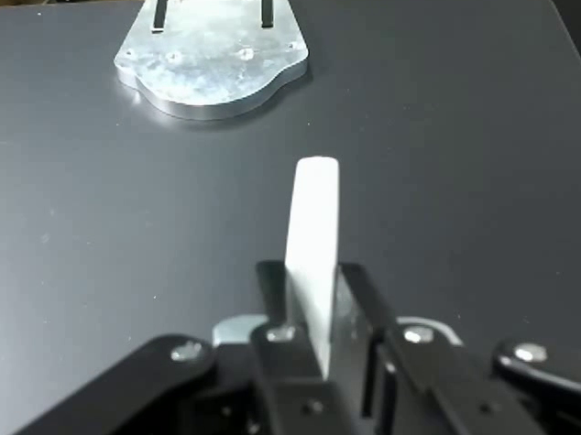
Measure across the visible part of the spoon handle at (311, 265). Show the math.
Physical size ≈ 1.3 cm
Edges: (284, 263), (336, 267)
Apparent size = sqrt((336 - 284)^2 + (267 - 263)^2) = 52 px
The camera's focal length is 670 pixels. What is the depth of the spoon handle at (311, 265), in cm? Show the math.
Depth = focal length * physical size / apparent size = 670 * 1.3 / 52 = 16.8 cm
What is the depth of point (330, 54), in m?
0.686
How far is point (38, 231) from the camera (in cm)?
57.0
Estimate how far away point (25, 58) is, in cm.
73.2
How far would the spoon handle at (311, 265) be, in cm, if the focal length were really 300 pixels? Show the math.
Depth = focal length * physical size / apparent size = 300 * 1.3 / 52 = 7.5 cm
